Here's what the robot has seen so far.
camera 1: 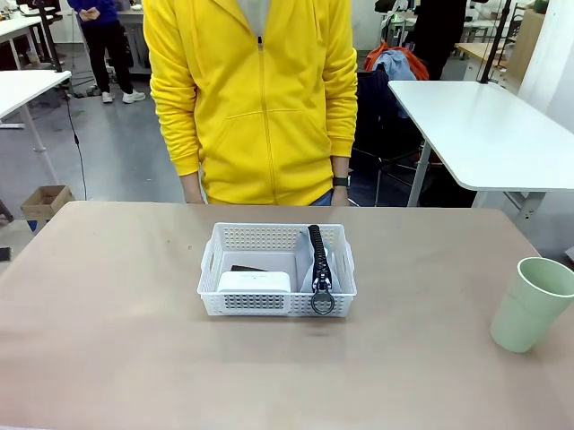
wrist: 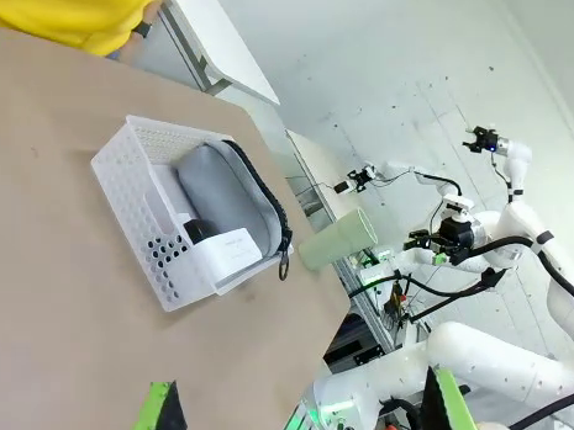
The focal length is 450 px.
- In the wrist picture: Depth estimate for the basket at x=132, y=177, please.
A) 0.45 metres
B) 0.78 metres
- A
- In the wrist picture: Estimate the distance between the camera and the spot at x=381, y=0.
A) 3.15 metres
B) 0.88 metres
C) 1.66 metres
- A
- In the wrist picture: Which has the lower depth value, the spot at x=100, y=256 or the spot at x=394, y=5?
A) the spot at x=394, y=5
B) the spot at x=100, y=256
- B
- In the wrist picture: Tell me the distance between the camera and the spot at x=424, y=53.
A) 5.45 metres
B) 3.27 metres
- B
